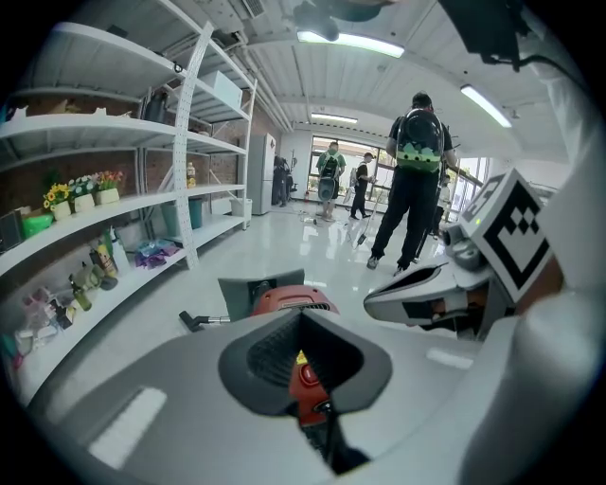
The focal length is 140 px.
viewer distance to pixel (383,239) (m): 1.26
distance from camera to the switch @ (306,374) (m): 0.18
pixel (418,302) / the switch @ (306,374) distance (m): 0.20
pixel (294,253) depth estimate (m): 1.45
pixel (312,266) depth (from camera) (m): 1.26
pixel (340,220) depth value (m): 3.08
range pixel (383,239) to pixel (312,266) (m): 0.72
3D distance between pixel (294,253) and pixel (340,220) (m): 1.97
